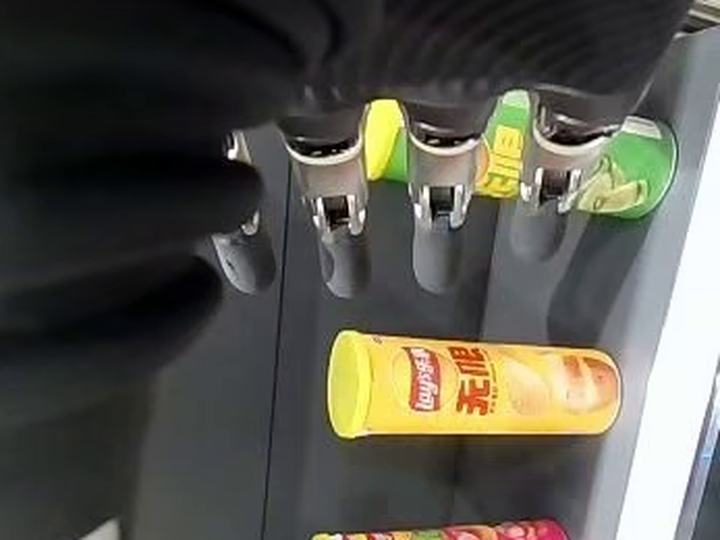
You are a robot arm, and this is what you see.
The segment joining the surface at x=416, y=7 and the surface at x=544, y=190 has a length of 8.9 centimetres.
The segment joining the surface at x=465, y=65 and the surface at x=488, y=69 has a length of 0.4 centimetres.
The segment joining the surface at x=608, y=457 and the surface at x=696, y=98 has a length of 24.7 centimetres.
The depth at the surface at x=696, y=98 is 41.2 centimetres.
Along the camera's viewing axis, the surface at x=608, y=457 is 46.1 centimetres out.
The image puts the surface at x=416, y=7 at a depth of 7.2 centimetres.
